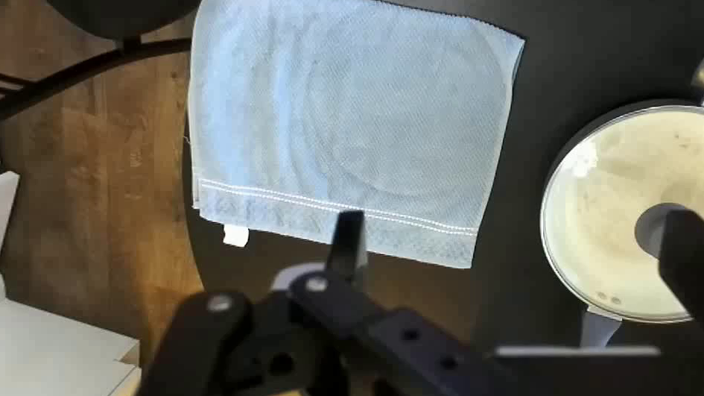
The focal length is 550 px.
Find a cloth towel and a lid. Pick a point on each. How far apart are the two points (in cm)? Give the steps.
Cloth towel: pixel (352, 88), depth: about 69.4 cm
Lid: pixel (673, 155), depth: about 64.9 cm
Difference across the image: about 39.5 cm
Depth difference = 69.4 - 64.9 = 4.5 cm
Total distance = sqrt(difference across the image^2 + depth difference^2) = sqrt(39.5^2 + 4.5^2) = 39.8 cm
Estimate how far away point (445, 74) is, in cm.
66.4
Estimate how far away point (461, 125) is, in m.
0.68
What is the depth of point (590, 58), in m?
0.63
